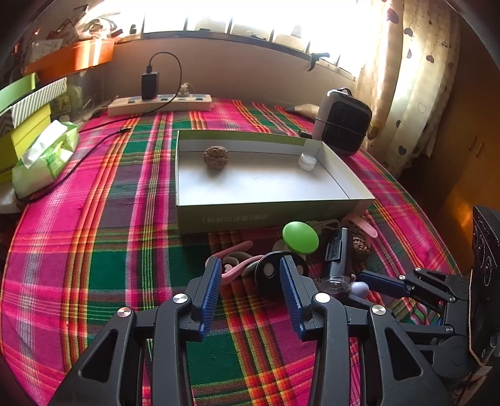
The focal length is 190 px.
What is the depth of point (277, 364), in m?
0.106
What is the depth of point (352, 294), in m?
0.133
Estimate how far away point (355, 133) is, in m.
0.336
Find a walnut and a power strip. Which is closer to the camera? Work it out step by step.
Walnut: at (216, 158), depth ~ 22.1 cm
Power strip: at (193, 102), depth ~ 37.1 cm
Compare the depths: 22.1 < 37.1
Closer to the camera: walnut
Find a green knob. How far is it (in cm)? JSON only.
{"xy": [301, 239], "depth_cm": 15.3}
